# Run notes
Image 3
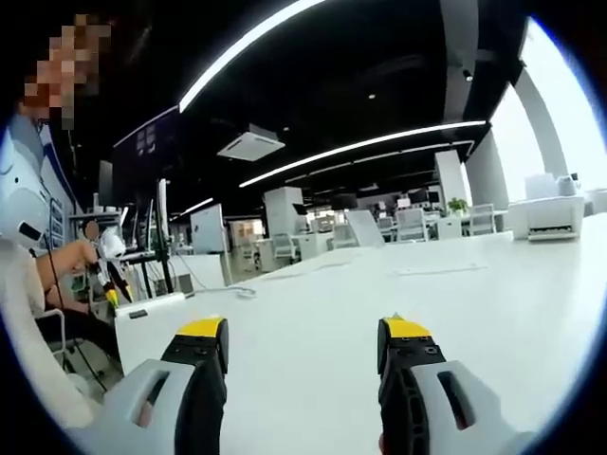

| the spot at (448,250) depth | 623 mm |
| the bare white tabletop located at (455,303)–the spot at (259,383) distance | 314 mm |
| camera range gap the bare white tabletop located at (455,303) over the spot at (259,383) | 85 mm |
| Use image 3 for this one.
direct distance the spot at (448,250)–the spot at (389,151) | 4649 mm |
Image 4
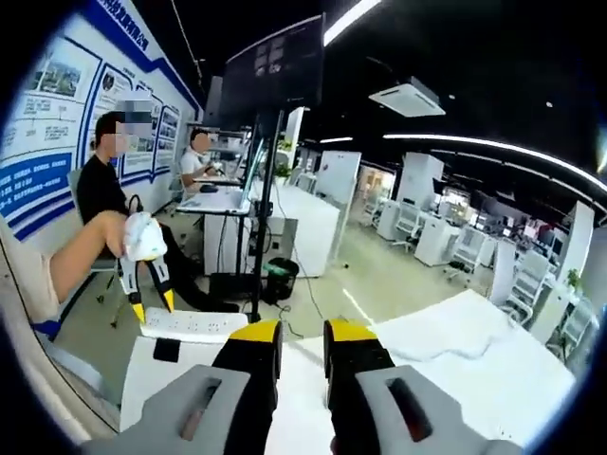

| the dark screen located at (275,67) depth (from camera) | 525 mm |
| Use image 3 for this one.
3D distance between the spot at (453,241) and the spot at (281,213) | 4394 mm |
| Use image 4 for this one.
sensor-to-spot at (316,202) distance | 2052 mm |
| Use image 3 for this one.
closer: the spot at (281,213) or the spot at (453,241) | the spot at (453,241) |
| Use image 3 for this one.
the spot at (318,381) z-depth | 157 mm |
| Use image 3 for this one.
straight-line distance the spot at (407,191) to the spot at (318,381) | 5531 mm |
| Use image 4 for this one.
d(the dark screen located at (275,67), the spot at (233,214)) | 563 mm |
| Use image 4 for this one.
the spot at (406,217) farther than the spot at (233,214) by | 2737 mm |
